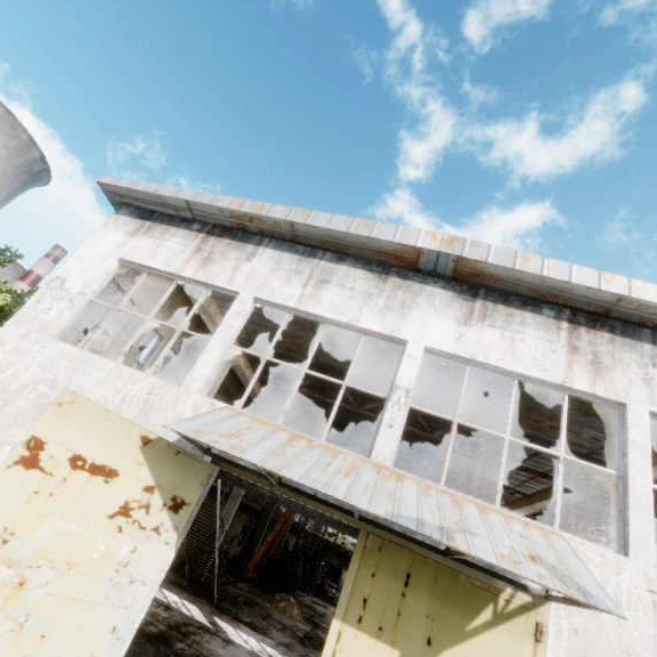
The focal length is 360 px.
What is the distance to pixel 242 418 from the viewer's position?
21.9 ft

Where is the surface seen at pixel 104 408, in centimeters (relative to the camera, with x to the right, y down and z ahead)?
(-333, 120, 532)

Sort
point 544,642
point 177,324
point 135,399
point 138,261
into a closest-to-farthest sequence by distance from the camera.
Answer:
point 544,642
point 135,399
point 138,261
point 177,324

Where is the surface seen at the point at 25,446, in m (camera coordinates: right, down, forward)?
(-3.94, 1.54, 4.62)

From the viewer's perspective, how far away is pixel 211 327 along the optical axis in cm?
1175

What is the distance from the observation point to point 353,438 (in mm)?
22869

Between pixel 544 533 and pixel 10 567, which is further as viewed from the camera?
pixel 544 533

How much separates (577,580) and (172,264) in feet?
32.3

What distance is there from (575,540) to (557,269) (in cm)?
509

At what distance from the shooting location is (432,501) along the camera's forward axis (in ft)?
17.9

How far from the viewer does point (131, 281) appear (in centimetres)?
1160

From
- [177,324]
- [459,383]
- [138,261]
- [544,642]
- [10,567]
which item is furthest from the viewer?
[177,324]

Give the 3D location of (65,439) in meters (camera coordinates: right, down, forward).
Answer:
(-3.65, 1.54, 4.94)

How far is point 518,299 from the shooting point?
819cm

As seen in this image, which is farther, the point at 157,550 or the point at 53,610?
the point at 157,550

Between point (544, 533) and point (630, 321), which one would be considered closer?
point (544, 533)

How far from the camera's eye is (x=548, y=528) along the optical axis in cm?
570

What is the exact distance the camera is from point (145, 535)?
5.56m

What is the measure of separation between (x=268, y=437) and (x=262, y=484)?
3.12 feet

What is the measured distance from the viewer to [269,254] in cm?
938

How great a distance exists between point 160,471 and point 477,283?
7.59 m

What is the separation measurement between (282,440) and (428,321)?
408 centimetres

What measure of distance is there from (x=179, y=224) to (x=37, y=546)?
8071mm
